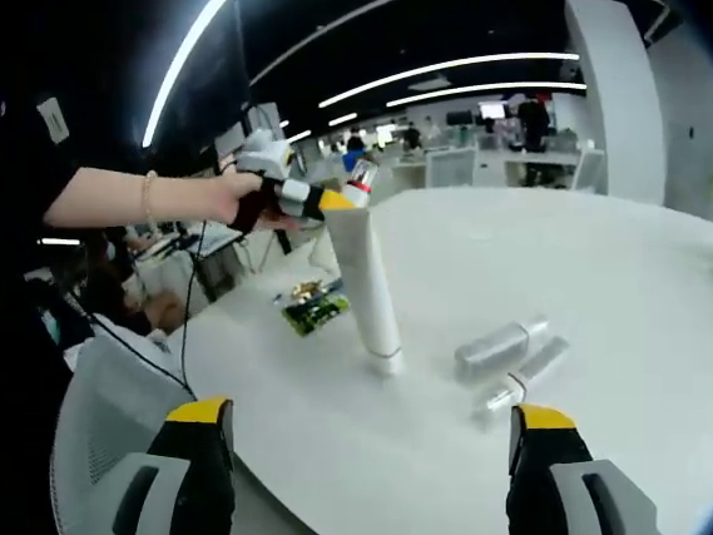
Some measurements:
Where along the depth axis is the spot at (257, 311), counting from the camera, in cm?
Approximately 50.9 centimeters
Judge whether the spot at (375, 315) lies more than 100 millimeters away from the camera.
Yes
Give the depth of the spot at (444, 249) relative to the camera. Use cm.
Approximately 54.6 centimeters
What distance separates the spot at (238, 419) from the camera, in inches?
Approximately 10.4 inches
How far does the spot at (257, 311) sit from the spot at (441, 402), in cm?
Approximately 40.2 centimeters
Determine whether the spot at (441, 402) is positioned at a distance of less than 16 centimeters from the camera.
No
